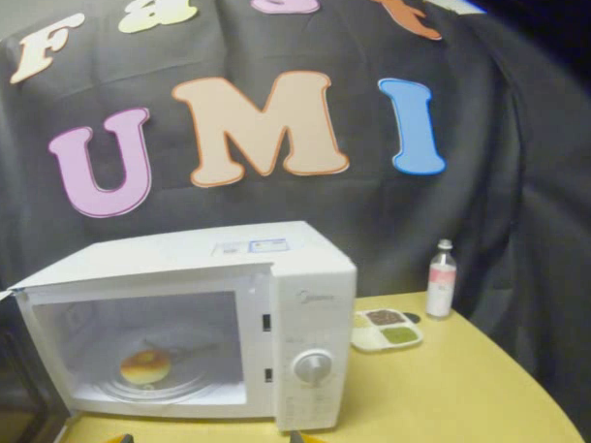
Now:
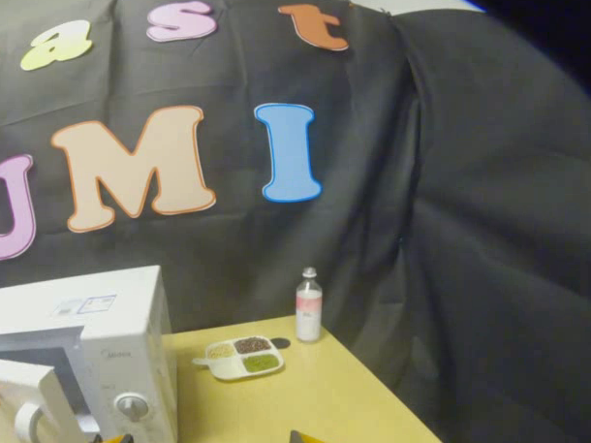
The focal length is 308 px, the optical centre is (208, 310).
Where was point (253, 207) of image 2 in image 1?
[384, 176]
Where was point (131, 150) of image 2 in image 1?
[260, 108]
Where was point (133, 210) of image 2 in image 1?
[264, 168]
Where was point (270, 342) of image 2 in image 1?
[403, 316]
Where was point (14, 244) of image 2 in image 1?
[124, 200]
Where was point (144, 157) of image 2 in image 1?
[275, 116]
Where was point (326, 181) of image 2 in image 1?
[449, 158]
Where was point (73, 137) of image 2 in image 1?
[195, 90]
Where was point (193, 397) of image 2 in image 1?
hidden
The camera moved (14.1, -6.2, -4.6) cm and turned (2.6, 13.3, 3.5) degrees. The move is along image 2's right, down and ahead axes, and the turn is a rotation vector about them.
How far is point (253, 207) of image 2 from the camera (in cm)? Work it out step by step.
Same point in image 1: (384, 176)
Lens distortion: too large to triangulate
Depth ≈ 72.9 cm
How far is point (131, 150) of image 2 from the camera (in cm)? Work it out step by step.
Same point in image 1: (260, 108)
Lens distortion: too large to triangulate
Depth ≈ 63.9 cm
